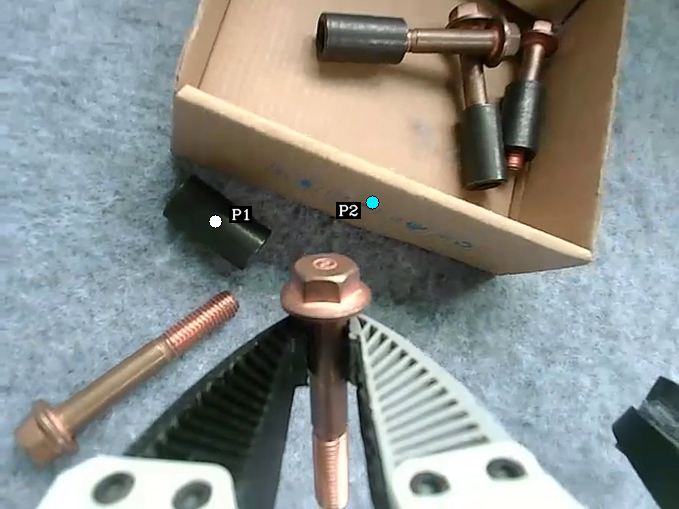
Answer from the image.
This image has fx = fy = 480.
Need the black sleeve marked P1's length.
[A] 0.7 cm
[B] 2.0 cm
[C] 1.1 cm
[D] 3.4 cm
[D] 3.4 cm
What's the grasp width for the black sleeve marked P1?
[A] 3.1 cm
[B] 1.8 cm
[B] 1.8 cm
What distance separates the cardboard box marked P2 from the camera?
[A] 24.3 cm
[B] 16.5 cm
[B] 16.5 cm
